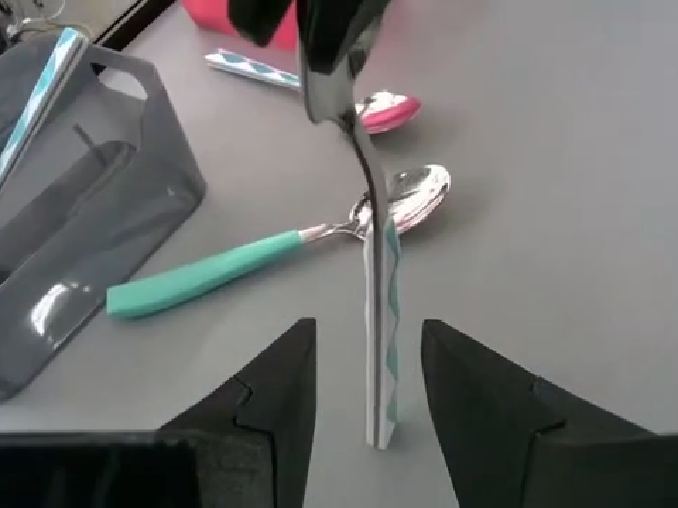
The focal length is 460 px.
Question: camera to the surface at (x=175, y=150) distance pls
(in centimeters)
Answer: around 25.6 centimeters

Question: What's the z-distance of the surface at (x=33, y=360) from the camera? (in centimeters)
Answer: around 23.3 centimeters

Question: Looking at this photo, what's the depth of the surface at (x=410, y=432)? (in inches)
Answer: around 7.4 inches

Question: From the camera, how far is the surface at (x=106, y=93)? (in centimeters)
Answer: around 30.0 centimeters

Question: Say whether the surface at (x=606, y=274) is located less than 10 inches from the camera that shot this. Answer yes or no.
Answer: yes

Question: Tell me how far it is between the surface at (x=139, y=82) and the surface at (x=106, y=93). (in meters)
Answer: around 0.039 meters

